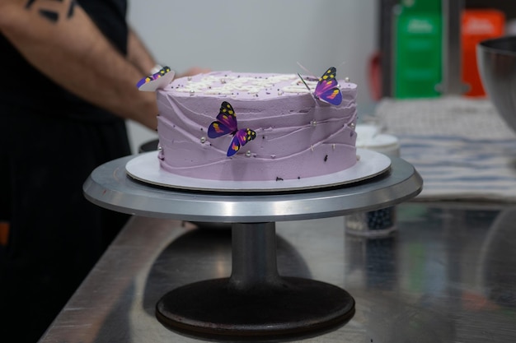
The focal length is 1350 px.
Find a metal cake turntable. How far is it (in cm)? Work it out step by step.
Location: (254, 250)
Opposite edges: (86, 196), (415, 196)
Apparent span = 415 - 86 = 329 px
Physical span ≈ 30.0 cm
Distance from the camera = focal length * physical span / apparent span = 1350 * 30.0 / 329 = 123.1 cm
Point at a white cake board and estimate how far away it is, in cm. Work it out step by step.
Location: (175, 181)
Opposite edges: (130, 176), (387, 169)
Apparent span = sqrt((387 - 130)^2 + (176 - 169)^2) = 257 px
Physical span ≈ 23.4 cm
Distance from the camera = focal length * physical span / apparent span = 1350 * 23.4 / 257 = 122.9 cm
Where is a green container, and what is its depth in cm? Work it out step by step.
Location: (418, 53)
Opposite edges: (415, 97), (427, 2)
Apparent span = sqrt((427 - 415)^2 + (97 - 2)^2) = 96 px
Physical span ≈ 22.0 cm
Distance from the camera = focal length * physical span / apparent span = 1350 * 22.0 / 96 = 309.4 cm
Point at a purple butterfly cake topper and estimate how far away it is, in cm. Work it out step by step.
Location: (230, 128)
Opposite edges: (218, 112), (242, 146)
Apparent span = sqrt((242 - 218)^2 + (146 - 112)^2) = 42 px
Physical span ≈ 3.6 cm
Distance from the camera = focal length * physical span / apparent span = 1350 * 3.6 / 42 = 115.7 cm
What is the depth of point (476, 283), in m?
1.347
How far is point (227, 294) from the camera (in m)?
1.287
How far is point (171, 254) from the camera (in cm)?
147.0
